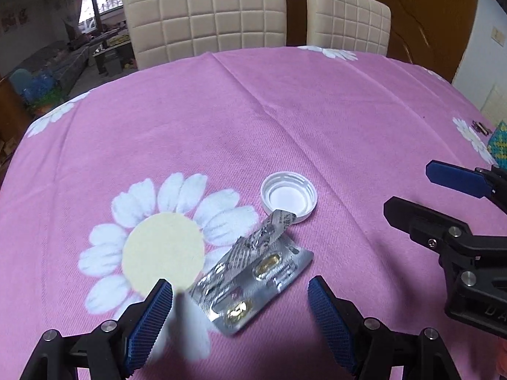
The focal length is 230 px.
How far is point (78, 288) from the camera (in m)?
0.126
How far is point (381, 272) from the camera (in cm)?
13.3
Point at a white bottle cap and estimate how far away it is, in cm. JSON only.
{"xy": [288, 197], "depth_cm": 15.7}
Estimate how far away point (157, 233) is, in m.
0.149
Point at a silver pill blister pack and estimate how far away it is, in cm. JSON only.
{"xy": [255, 276], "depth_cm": 13.0}
